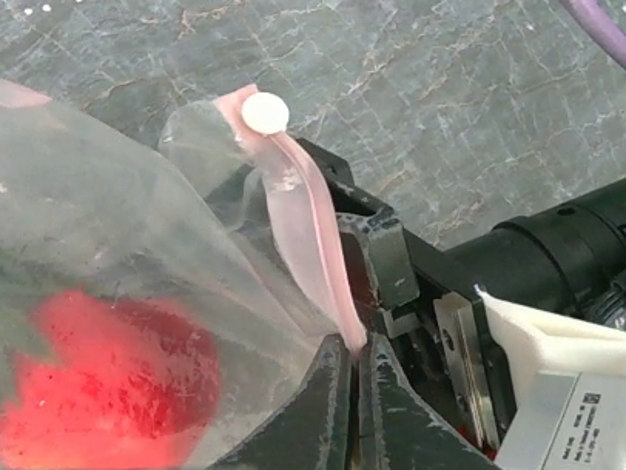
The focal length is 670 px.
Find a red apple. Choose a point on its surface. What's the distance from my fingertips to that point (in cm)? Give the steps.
Where the fingertips would meet: at (356, 347), depth ≈ 14.9 cm
Red apple: at (111, 415), depth ≈ 27.9 cm
Forward = object depth − fingertip depth = 27.9 − 14.9 = 13.0 cm
Right of the fingertips ≈ -10.5 cm
Down from the fingertips ≈ 4.5 cm
Distance = √(forward² + right² + down²) = √(13.0² + (-10.5)² + 4.5²) = 17.3 cm
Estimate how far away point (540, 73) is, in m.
0.374
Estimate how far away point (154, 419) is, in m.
0.284
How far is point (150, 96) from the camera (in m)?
0.294
